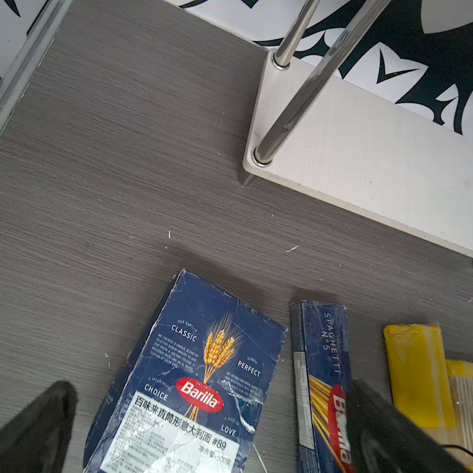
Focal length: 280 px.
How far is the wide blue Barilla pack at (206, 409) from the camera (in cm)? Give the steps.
Physical span ≈ 14.4 cm
Edges: (120, 372), (255, 431)
Span in pixels = √((255 − 120)² + (431 − 372)²) = 147 px
Depth = focal length × physical span ÷ span in pixels = 280 × 14.4 ÷ 147 = 27.4 cm
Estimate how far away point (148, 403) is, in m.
0.261
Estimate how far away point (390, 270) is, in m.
0.457
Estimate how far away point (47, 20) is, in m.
0.476
